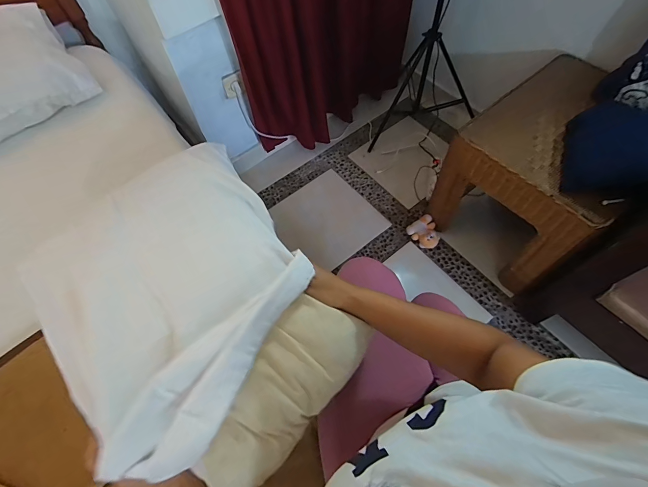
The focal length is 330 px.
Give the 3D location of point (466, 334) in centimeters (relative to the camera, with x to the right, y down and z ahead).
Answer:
(17.6, 11.2, 41.2)

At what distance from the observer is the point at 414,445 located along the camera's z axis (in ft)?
0.978

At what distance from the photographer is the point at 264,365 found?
0.385 metres

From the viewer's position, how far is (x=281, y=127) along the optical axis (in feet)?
4.590

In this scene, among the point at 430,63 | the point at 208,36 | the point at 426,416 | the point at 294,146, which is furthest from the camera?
the point at 294,146

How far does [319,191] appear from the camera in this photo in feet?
4.604

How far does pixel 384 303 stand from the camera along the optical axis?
43.4 cm

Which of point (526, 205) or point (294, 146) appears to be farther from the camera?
point (294, 146)

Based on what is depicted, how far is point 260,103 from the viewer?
128.8 centimetres

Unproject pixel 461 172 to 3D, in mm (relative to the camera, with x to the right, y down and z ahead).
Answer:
(425, -218, 1029)

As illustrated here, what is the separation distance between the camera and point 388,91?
1.641m

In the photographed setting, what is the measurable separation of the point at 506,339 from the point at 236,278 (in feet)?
1.112

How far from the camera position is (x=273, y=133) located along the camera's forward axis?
56.22 inches

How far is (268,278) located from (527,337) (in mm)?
1060

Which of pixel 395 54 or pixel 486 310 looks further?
pixel 395 54

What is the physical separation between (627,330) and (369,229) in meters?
0.819

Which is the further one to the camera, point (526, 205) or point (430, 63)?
point (430, 63)

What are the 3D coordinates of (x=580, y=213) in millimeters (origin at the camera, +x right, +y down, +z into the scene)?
(608, -70, 793)

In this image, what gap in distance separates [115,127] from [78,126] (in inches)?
3.90

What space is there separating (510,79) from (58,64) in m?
1.432

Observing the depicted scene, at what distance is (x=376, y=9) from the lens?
1292mm

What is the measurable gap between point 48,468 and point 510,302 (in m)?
1.272

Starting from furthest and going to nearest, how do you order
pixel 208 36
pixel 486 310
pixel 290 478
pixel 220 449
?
1. pixel 486 310
2. pixel 208 36
3. pixel 290 478
4. pixel 220 449
